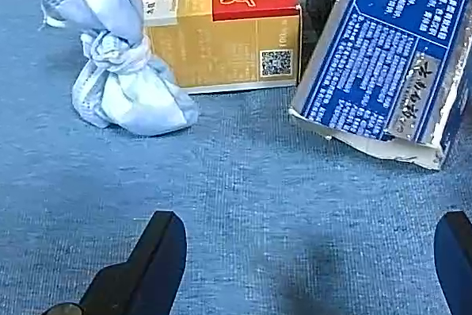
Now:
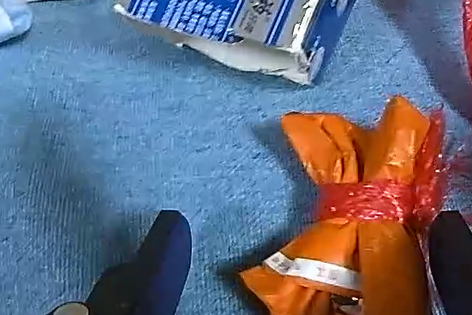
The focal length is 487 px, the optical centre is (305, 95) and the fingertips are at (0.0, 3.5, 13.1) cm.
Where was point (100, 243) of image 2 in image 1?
[280, 299]
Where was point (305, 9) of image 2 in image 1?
[441, 113]
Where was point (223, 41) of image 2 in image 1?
[379, 139]
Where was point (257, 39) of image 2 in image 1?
[406, 137]
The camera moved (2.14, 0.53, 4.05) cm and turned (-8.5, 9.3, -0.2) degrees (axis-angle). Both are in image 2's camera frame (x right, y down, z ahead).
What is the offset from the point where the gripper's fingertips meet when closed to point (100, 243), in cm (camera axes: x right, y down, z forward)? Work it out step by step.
Match in image 1: (280, 299)
Lens distortion: too large to triangulate
Depth by eye ≈ 12.6 cm
Right of the camera ≈ -5.9 cm
Down from the camera ≈ 4.2 cm
From the fingertips = (right, down, depth) - fingertips = (-5.9, 4.2, 12.6) - (0.0, 3.5, 13.1) = (-5.9, 0.7, -0.5) cm
Is that point where the fingertips would close? no
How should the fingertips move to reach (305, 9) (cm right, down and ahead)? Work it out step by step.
Match in image 1: (441, 113)
Lens distortion: too large to triangulate
Depth by eye ≈ 14.0 cm
Right of the camera = (x - centre x) × depth / focal length = (305 - 305) × 14.0 / 487 = 0.0 cm
Down from the camera = (y - centre y) × depth / focal length = (9 - 95) × 14.0 / 487 = -2.5 cm
From the fingertips = (right, down, depth) - fingertips = (0.0, -2.5, 14.0) - (0.0, 3.5, 13.1) = (0.0, -6.0, 0.9) cm
Is that point where the fingertips would close? no
